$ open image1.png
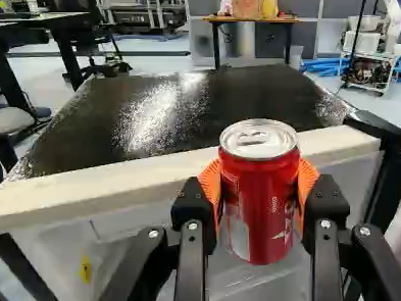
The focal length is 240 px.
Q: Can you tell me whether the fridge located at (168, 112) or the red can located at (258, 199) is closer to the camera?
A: the red can
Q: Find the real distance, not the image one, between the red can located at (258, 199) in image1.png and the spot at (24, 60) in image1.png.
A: about 5.11 metres
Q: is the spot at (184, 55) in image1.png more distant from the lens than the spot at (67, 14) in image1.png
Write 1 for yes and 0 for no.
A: 1
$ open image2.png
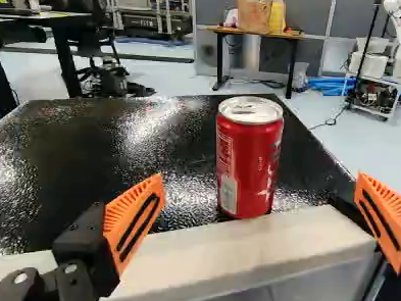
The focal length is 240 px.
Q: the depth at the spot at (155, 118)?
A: about 0.42 metres
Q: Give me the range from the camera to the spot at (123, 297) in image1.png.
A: about 0.11 metres
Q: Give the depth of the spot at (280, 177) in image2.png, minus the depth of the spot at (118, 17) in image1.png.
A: -5.12 metres
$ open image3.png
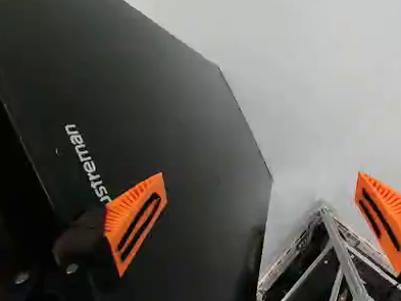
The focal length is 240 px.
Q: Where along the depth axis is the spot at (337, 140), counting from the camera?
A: about 0.77 metres
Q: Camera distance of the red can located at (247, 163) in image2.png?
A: about 0.20 metres
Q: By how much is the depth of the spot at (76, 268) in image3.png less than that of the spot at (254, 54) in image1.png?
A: 3.08 metres
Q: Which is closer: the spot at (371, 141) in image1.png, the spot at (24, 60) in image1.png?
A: the spot at (371, 141) in image1.png
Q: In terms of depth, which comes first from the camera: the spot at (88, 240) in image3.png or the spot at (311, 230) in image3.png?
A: the spot at (88, 240) in image3.png
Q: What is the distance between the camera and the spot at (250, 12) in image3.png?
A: about 0.80 metres
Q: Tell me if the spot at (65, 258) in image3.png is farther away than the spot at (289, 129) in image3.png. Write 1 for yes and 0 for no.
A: 0
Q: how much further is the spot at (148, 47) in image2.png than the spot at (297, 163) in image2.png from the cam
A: about 4.77 metres
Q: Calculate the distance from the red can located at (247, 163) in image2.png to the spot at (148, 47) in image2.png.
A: about 5.41 metres
